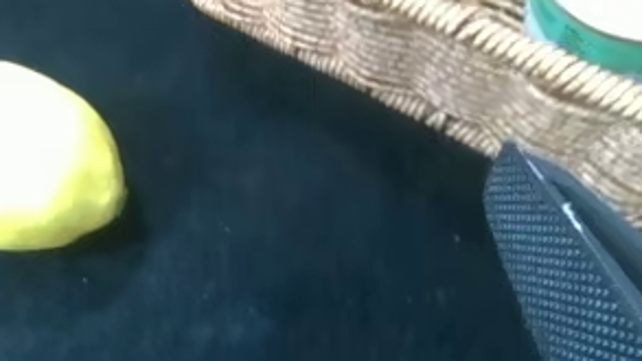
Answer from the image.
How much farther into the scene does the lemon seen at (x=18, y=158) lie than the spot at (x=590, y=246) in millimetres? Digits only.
114
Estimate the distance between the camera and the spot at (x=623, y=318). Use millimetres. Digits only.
96
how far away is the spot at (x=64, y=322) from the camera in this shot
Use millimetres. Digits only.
248
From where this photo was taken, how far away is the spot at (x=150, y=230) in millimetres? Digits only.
261
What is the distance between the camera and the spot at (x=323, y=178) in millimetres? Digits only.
265
